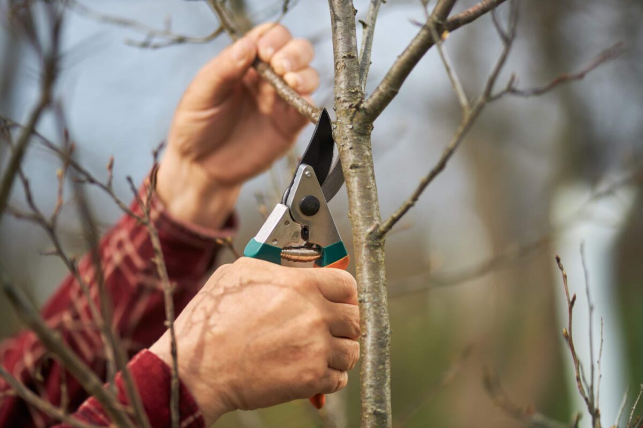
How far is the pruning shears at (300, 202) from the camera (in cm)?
109.2
